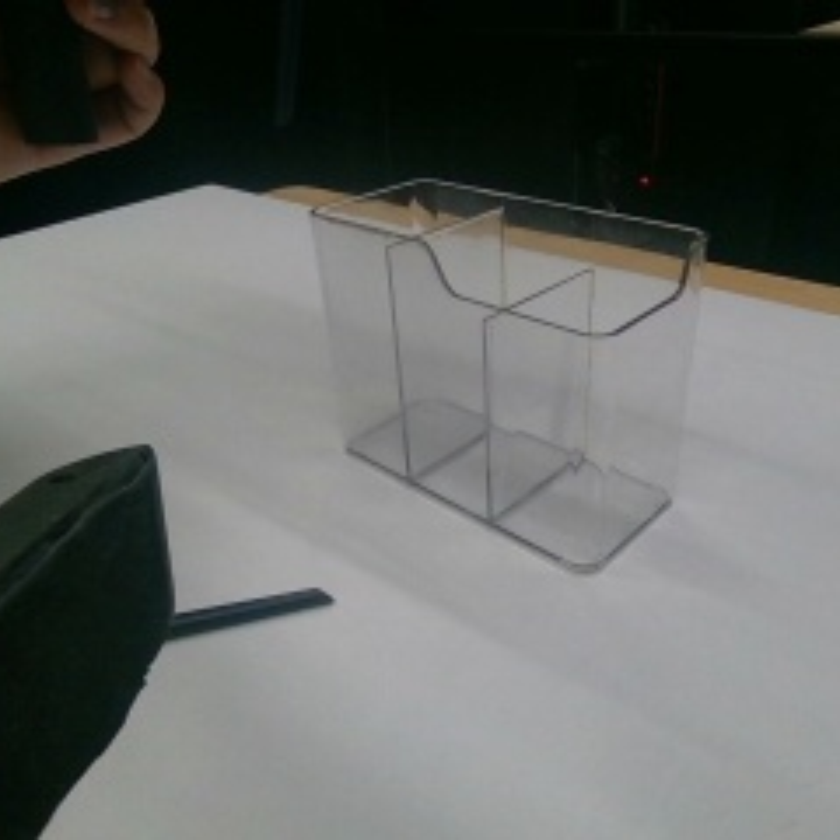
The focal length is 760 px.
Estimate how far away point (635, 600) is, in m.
0.241
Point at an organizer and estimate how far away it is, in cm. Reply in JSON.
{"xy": [523, 376], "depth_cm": 22.9}
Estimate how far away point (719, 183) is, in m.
1.813
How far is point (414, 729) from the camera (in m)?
0.202
